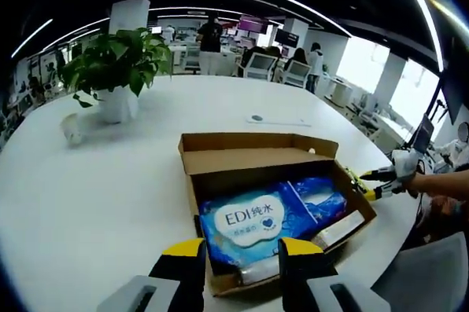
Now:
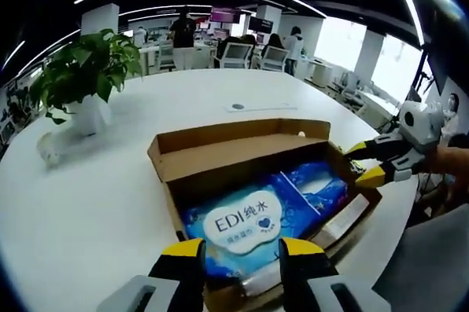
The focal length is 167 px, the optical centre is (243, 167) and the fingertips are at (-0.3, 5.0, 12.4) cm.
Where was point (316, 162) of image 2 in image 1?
[321, 177]
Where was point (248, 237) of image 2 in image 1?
[252, 233]
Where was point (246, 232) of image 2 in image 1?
[251, 228]
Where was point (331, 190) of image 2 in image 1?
[331, 204]
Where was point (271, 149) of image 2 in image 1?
[282, 161]
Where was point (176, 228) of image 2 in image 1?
[194, 214]
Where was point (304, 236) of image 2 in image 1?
[301, 238]
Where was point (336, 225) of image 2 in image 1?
[330, 233]
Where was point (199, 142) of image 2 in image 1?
[219, 146]
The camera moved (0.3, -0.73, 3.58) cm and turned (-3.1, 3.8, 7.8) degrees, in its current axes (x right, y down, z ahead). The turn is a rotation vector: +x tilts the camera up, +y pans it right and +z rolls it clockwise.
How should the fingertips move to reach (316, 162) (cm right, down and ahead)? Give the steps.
Match in image 1: (321, 177)
Lens distortion: small
Without the rotation = (321, 177) rotated by (3.1, -3.8, -7.8) degrees = (308, 158)
Disparity in x = 308 - 316 = -8 px, too small to triangulate
Estimated depth ~ 28.9 cm
Right of the camera ~ 13.6 cm
Down from the camera ~ -0.9 cm
Offset = (right, down, depth) - fingertips = (13.6, -0.9, 28.9) - (-0.3, 5.0, 12.4) = (13.9, -5.9, 16.5) cm
Would closing now pinch that exact spot? no
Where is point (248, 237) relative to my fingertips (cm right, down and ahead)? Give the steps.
Match in image 1: (252, 233)
Lens distortion: too large to triangulate
Estimated depth ~ 19.6 cm
Right of the camera ~ 0.7 cm
Down from the camera ~ 8.9 cm
Offset = (right, down, depth) - fingertips = (0.7, 8.9, 19.6) - (-0.3, 5.0, 12.4) = (1.0, 3.9, 7.2) cm
Would closing now pinch that exact spot? no
